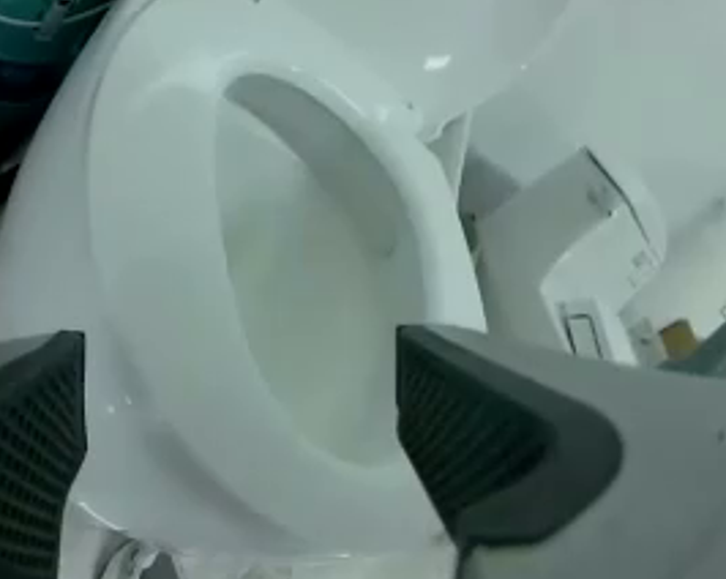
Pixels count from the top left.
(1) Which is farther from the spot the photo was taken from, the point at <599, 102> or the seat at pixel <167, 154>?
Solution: point at <599, 102>
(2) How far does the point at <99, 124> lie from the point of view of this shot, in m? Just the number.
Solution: 0.161
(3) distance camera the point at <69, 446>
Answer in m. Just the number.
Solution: 0.073
